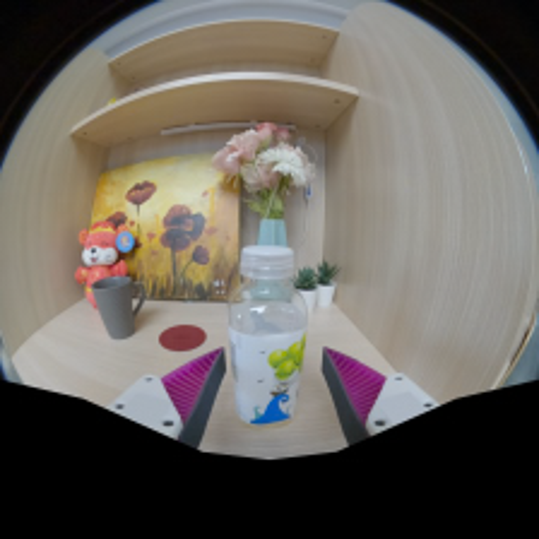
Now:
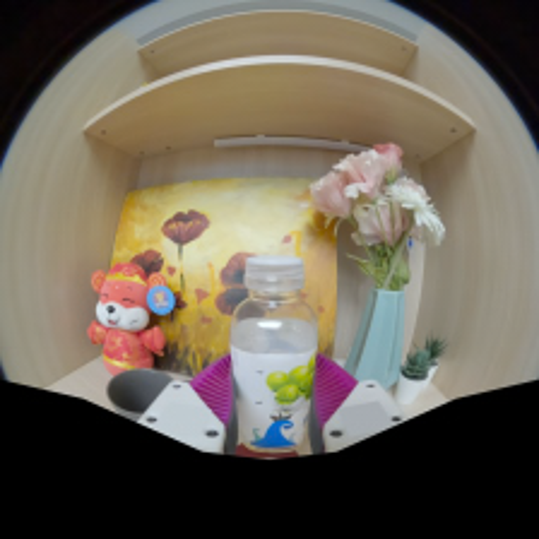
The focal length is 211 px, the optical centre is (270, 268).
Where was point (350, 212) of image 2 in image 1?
[238, 171]
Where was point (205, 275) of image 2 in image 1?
[153, 222]
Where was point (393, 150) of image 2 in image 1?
[267, 127]
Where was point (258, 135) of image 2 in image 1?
[191, 125]
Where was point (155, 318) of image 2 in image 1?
[121, 255]
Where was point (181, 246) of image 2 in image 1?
[138, 206]
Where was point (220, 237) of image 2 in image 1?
[163, 196]
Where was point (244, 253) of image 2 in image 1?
[177, 205]
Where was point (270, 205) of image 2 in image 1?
[195, 172]
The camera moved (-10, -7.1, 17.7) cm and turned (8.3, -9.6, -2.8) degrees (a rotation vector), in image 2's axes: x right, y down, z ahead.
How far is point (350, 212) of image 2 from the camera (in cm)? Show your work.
In image 1: (238, 171)
Lens distortion: too large to triangulate
Estimated depth ~ 28.3 cm
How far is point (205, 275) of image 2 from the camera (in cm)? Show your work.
In image 1: (153, 222)
Lens distortion: too large to triangulate
Estimated depth ~ 37.0 cm
